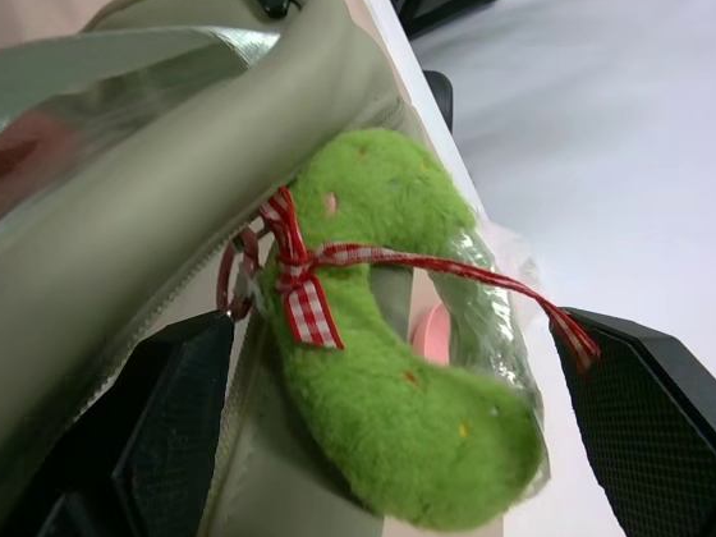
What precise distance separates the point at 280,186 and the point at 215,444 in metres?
0.049

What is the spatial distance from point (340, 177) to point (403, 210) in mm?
15

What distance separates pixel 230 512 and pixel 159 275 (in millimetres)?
43

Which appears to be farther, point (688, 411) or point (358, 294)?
point (358, 294)

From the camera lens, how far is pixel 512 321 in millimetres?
98

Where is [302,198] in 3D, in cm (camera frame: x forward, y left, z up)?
(10.1, 1.1, 1.4)

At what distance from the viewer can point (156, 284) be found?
7.2 cm

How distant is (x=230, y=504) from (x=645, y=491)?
65 mm

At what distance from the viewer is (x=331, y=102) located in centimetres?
9.7

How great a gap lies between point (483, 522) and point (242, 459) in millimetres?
43

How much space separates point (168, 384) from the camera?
0.067 metres

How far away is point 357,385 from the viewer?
3.30 inches

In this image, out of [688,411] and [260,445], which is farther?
[260,445]

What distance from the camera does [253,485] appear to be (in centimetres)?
8.7

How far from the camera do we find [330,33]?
0.099 metres

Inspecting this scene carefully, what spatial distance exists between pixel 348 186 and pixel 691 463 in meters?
0.072

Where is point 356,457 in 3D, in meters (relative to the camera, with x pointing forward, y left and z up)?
(0.081, 0.000, -0.031)

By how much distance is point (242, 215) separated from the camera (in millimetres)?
87

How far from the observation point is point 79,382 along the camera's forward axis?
0.066 m

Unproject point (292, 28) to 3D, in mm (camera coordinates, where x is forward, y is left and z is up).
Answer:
(97, 13, 46)

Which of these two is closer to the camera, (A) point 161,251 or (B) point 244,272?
(A) point 161,251
